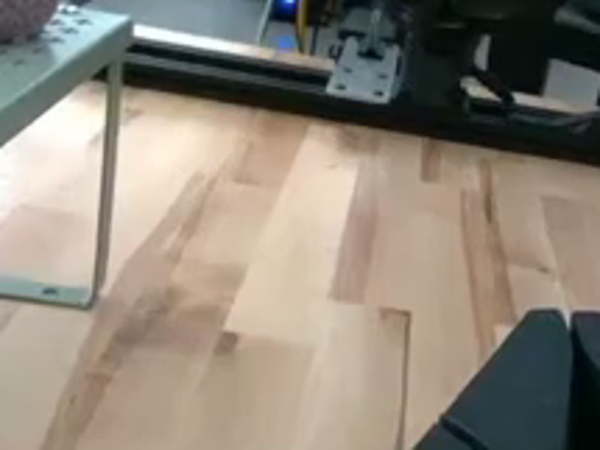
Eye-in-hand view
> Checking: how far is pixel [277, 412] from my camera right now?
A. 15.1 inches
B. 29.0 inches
A
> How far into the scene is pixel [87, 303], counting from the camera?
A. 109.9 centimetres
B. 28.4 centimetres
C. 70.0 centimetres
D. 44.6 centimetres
D
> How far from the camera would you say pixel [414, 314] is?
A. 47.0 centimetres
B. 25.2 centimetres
A
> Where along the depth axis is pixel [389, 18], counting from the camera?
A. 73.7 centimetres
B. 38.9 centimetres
A
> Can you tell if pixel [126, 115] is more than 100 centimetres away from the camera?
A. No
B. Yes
A
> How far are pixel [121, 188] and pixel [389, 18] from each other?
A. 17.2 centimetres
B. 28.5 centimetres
B
